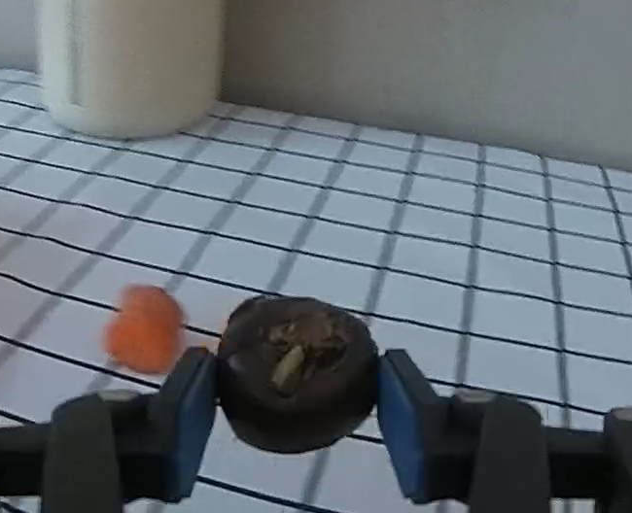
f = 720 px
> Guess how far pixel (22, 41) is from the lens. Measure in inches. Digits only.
23.5
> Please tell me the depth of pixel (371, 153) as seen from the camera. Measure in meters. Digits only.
0.507
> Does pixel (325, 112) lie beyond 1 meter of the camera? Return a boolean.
False
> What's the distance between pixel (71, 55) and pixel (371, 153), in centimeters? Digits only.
21.9
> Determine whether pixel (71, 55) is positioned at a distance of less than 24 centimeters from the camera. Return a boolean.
False
